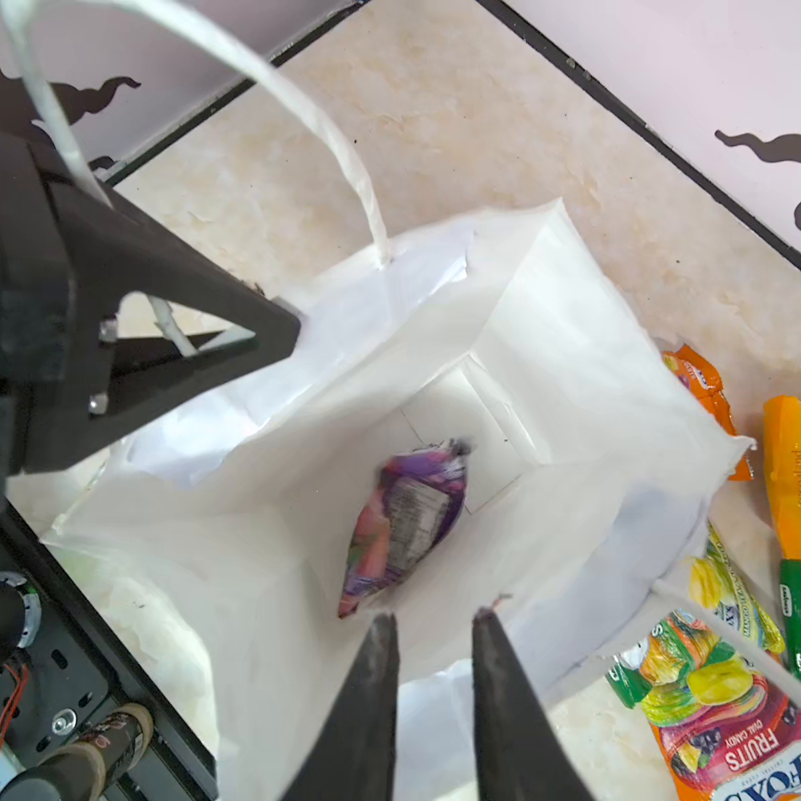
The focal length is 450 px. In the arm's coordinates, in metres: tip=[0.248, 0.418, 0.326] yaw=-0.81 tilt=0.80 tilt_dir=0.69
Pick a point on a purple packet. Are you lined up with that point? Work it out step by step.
Purple packet: at (412, 510)
Spot straight below the gripper: (400, 569)
Error right in the picture ≈ 0.009 m
Error up in the picture ≈ 0.043 m
Picture right, in the arm's axes = (cos(yaw), sin(yaw)) = (cos(-0.81), sin(-0.81)) = (0.689, -0.724)
Picture up, in the arm's axes = (-sin(yaw), cos(yaw)) = (0.724, 0.689)
Move = error right * picture right + error up * picture up = 0.009 * (0.689, -0.724) + 0.043 * (0.724, 0.689) = (0.037, 0.023) m
Goal = tip + move = (0.248, 0.418) + (0.037, 0.023) = (0.285, 0.441) m
Distance to move = sqrt(0.037^2 + 0.023^2) = 0.044 m
Lined up (within 0.02 m)? 0.044 >= 0.02, so no
